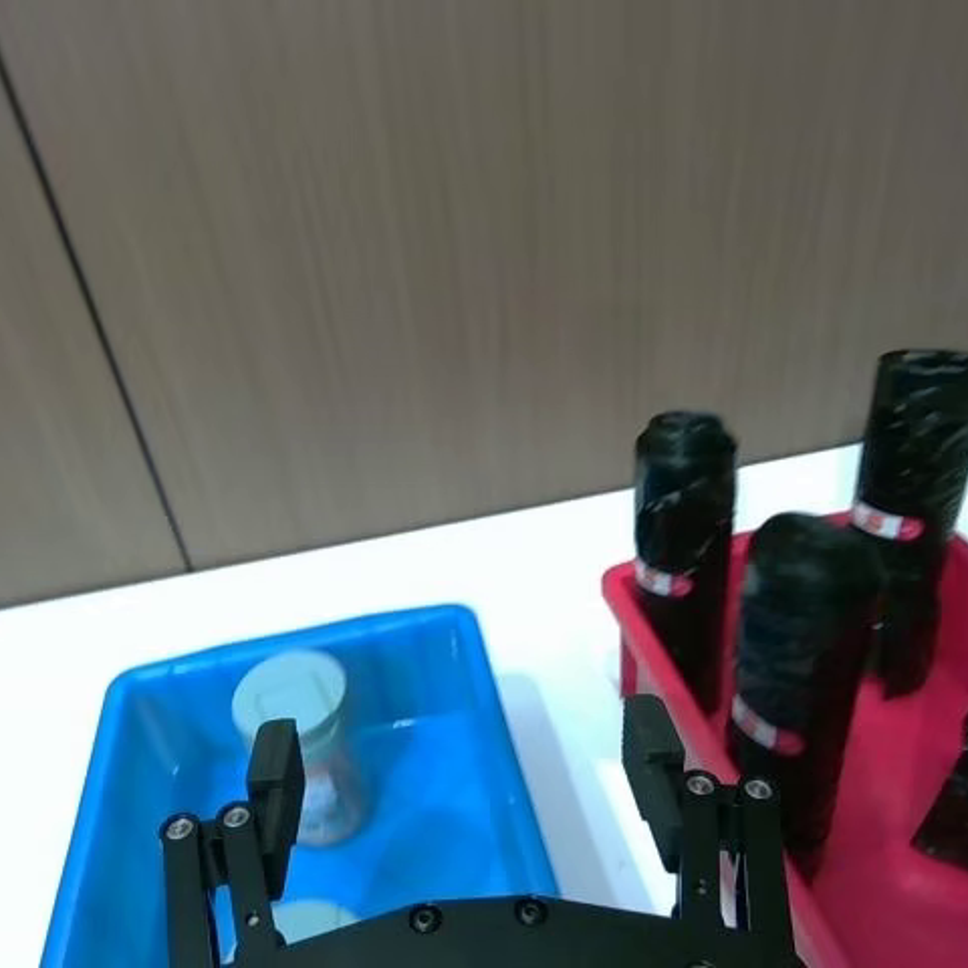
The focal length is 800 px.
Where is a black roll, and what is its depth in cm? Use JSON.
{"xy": [682, 448], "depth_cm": 32.8}
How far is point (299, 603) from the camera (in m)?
0.53
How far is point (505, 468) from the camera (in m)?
0.56
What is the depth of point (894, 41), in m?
0.45
